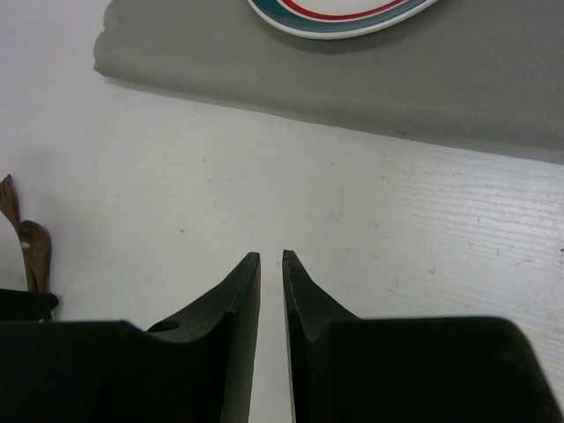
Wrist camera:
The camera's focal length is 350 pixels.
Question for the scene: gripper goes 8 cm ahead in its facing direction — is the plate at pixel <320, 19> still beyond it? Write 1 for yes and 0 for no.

1

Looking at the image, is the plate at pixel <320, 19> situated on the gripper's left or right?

Right.

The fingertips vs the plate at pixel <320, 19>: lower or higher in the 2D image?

Lower.

